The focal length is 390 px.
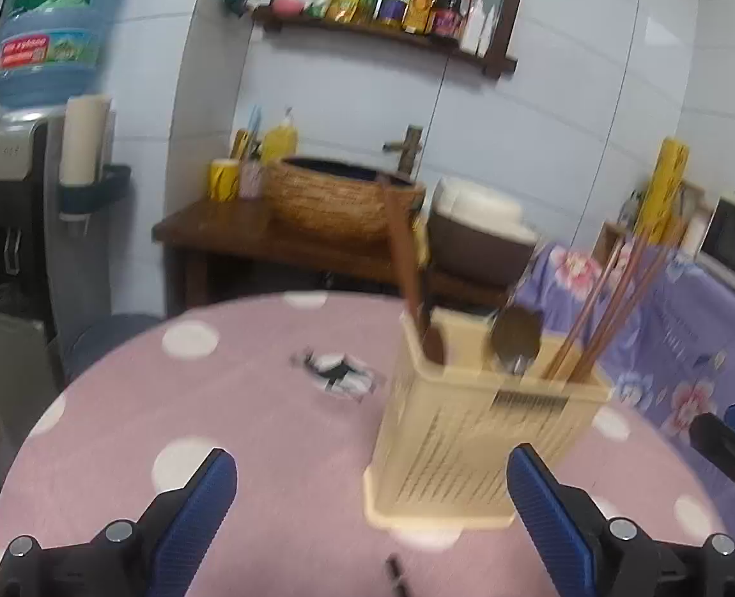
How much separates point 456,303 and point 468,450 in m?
0.647

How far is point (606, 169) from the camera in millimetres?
1130

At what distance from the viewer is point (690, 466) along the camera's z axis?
56.1 centimetres

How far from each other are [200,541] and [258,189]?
107.5cm

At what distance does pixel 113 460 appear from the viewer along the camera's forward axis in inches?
10.10

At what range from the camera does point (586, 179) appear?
1.153 m

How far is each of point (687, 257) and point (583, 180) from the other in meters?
0.446

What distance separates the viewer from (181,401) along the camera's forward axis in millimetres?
341

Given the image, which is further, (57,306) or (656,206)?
(656,206)

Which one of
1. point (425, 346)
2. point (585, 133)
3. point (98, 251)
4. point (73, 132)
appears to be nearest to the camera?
point (425, 346)

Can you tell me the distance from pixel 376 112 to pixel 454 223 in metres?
0.553

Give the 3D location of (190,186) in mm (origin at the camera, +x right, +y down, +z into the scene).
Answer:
(-453, -300, 915)

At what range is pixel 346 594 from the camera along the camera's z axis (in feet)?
0.683

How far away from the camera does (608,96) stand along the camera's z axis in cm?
101.7

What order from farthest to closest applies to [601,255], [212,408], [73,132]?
1. [601,255]
2. [73,132]
3. [212,408]

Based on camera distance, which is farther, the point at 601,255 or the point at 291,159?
the point at 601,255

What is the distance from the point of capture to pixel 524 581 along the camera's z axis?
0.759 feet

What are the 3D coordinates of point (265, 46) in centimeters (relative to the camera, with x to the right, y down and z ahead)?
(-30.8, -78.3, 99.3)

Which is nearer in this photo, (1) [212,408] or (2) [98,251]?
(1) [212,408]

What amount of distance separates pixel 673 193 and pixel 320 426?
124.8 cm

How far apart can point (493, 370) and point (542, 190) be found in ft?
3.649

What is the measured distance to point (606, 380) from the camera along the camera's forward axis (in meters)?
0.234

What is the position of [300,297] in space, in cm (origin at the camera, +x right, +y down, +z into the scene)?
(-10.1, -0.2, 59.0)
